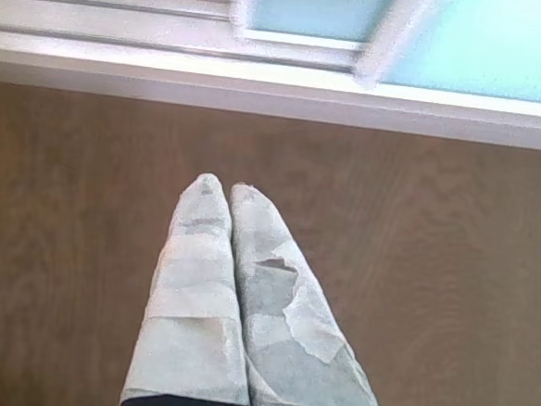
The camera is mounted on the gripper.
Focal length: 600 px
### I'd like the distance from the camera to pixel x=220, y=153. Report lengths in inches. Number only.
26.6

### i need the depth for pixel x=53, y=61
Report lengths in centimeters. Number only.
61.8

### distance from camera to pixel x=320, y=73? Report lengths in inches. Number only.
25.0

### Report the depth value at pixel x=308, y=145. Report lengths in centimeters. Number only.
69.0

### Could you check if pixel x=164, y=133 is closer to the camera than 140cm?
yes

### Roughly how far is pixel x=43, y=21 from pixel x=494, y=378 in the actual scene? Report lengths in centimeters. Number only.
60.6

